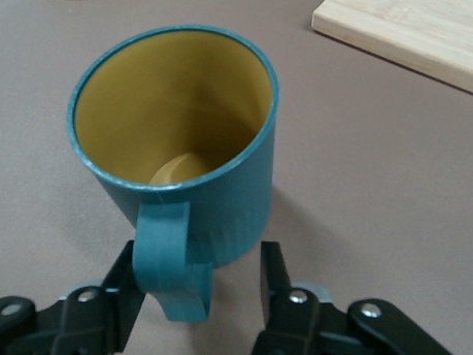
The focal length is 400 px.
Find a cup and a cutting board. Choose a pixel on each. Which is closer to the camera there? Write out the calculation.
Cup: at (172, 114), depth ≈ 21.0 cm
Cutting board: at (416, 5), depth ≈ 30.2 cm
Compare the depths: 21.0 < 30.2
Closer: cup
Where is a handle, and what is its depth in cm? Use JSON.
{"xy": [180, 284], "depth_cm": 13.0}
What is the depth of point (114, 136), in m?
0.18
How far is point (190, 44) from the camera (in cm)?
18.1
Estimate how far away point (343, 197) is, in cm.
22.8
